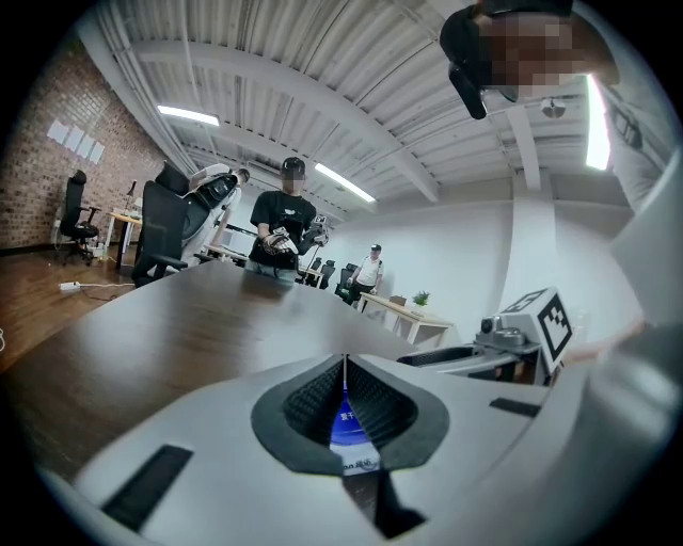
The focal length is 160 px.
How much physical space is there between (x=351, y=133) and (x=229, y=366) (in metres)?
2.960

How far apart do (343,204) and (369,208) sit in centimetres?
110.5

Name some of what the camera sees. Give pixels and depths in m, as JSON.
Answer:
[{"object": "standing person", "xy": [285, 221], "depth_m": 0.977}]

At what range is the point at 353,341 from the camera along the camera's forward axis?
0.427 meters

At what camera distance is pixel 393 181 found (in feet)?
9.557

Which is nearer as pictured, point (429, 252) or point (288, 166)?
point (288, 166)

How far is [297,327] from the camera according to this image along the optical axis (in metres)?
0.395

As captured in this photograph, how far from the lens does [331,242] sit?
5.430 meters

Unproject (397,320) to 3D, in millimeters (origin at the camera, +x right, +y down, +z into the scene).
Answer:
(934, 815, 2654)

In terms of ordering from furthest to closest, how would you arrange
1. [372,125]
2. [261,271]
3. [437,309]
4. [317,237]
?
[437,309] → [372,125] → [261,271] → [317,237]

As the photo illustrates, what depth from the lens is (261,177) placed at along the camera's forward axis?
138.79 inches

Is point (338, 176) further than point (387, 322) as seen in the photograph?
No

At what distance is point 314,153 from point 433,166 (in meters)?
2.169

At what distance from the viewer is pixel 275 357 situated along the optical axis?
241 mm

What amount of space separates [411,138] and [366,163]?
98.8cm

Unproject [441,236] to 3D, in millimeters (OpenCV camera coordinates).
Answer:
(1608, -615, 2387)

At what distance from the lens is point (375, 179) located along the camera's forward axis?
9.981 ft

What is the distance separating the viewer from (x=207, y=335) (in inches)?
8.32
